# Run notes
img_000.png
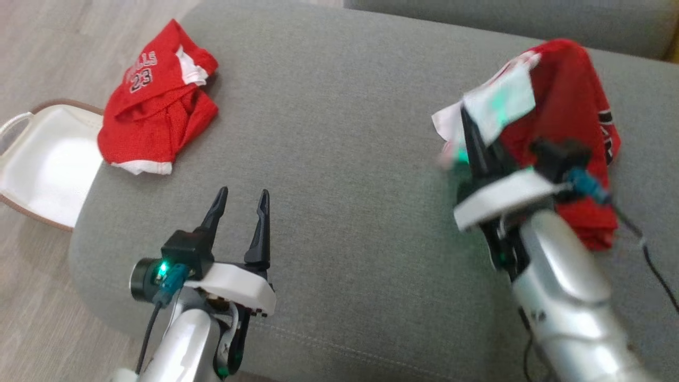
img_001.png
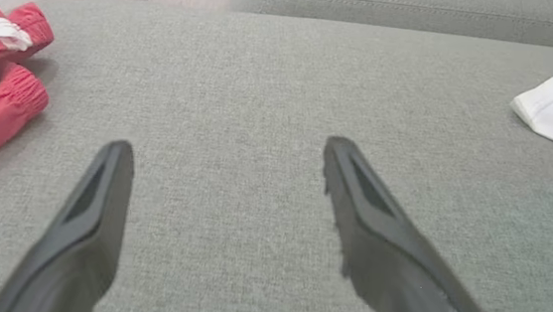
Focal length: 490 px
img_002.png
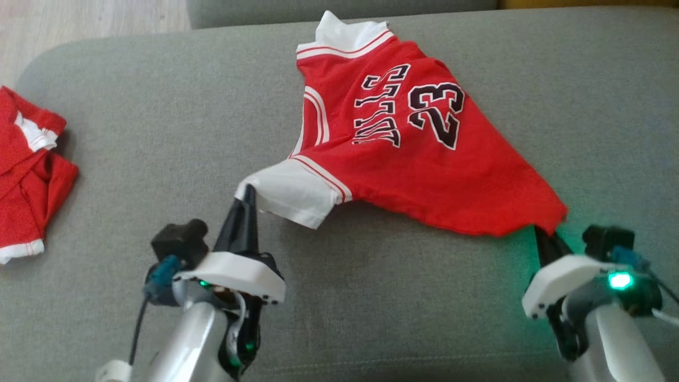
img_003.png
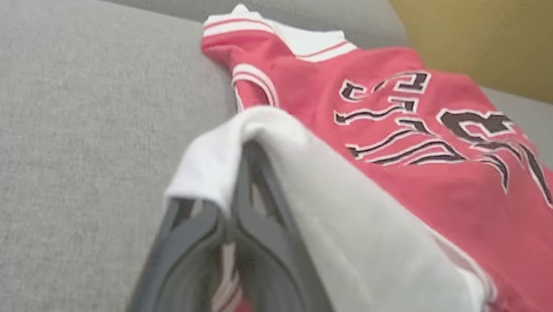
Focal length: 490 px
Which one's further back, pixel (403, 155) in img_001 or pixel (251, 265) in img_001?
pixel (403, 155) in img_001
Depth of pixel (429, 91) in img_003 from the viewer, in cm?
roughly 35.0 cm
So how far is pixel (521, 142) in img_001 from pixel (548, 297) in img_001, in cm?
roughly 11.6 cm
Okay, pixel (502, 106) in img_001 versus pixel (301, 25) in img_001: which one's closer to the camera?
pixel (502, 106) in img_001
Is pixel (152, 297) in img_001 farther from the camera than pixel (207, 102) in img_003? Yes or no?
no
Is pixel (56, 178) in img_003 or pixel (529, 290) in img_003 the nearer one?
pixel (56, 178) in img_003
